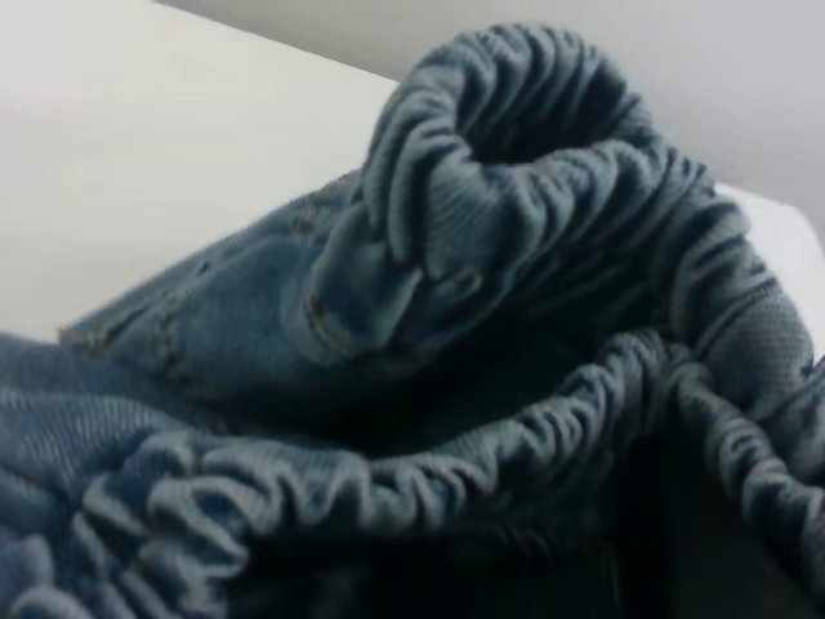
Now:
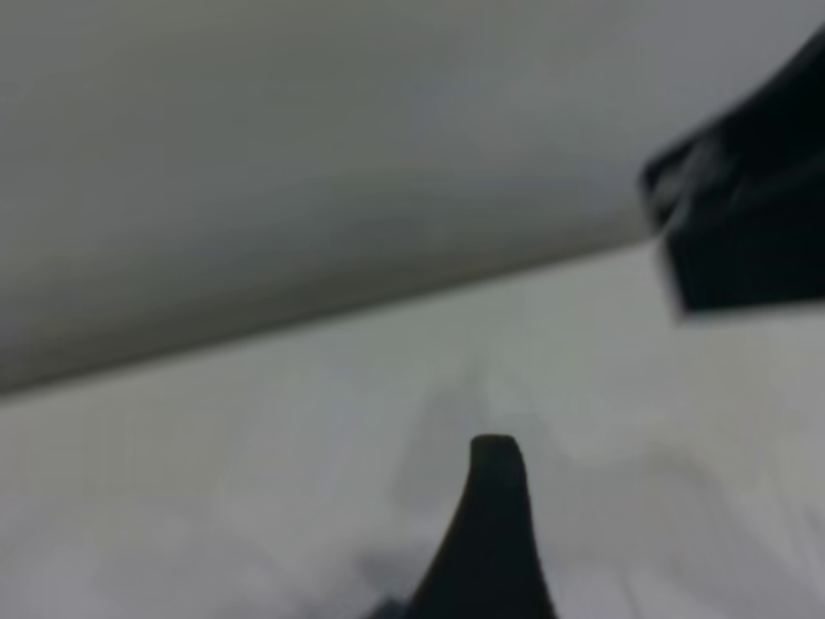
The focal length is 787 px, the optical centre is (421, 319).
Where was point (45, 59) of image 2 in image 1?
out of view
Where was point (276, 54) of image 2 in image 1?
out of view
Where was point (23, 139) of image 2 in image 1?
out of view
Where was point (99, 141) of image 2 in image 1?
out of view
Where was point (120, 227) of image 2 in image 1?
out of view
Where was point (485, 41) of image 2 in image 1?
out of view
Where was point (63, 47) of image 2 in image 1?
out of view
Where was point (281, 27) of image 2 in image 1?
out of view
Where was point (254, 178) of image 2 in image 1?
out of view
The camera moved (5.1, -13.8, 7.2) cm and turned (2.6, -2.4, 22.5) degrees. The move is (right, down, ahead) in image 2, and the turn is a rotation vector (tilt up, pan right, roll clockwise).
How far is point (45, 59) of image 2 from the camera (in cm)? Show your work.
Same point in image 1: out of view, so can't triangulate
Estimated depth ~ 32.4 cm
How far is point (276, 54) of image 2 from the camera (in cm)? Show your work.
Same point in image 1: out of view, so can't triangulate
Estimated depth ~ 37.1 cm
